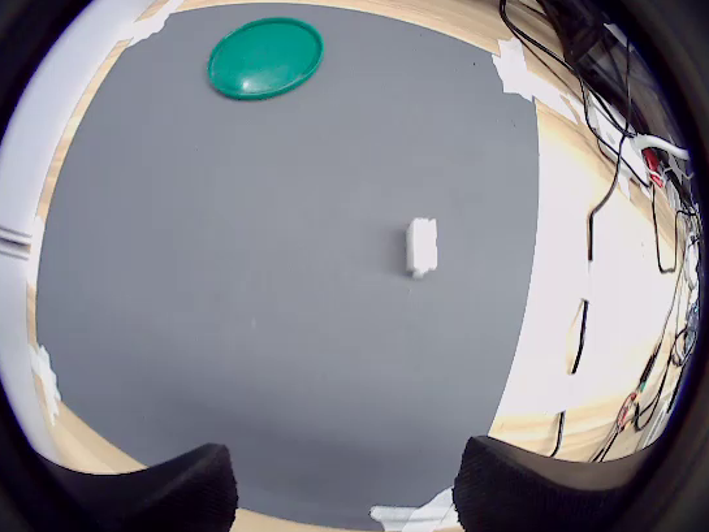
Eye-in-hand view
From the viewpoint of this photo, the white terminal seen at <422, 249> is 19.1 centimeters away.
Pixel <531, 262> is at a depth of 21.9 centimeters.
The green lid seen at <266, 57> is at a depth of 21.2 centimeters.
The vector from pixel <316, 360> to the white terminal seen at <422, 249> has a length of 8.4 centimeters.
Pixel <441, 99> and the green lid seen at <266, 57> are 12.7 centimeters apart.
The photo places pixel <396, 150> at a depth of 21.7 centimeters.
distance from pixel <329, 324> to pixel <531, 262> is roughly 13.7 centimeters
